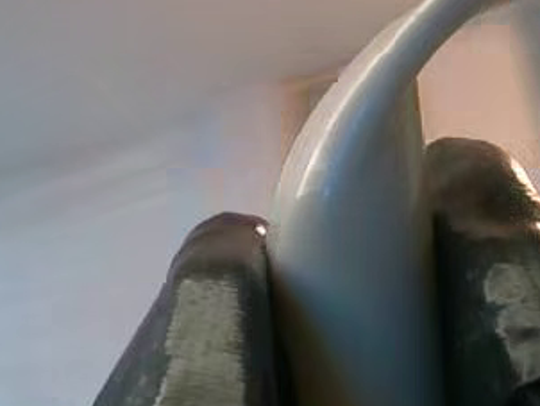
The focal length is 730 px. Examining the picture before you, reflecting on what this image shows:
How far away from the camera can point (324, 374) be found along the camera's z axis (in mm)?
74

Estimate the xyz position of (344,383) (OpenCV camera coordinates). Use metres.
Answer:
(0.008, 0.019, 0.074)

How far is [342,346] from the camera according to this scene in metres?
0.074

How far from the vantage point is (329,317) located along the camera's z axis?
0.242 ft

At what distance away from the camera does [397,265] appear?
0.074 meters

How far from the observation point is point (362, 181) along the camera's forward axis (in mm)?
75

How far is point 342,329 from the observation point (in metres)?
0.073

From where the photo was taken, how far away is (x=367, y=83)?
0.251 feet

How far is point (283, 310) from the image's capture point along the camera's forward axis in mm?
76

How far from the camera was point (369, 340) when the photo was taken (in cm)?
7.3

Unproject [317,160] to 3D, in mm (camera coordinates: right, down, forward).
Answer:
(5, -4, 76)

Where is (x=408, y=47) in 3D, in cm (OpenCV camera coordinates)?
(1.5, -1.6, 7.6)
